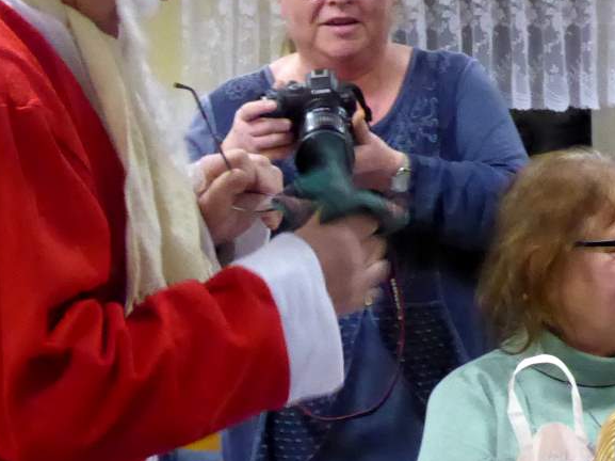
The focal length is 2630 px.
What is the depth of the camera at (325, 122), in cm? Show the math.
Endpoints: (310, 73), (310, 171)
Real size ~ 12.7 cm
Size in pixels = 171 - 73 = 98 px
Distance = focal length * real size / size in pixels = 2630 * 12.7 / 98 = 340.8 cm
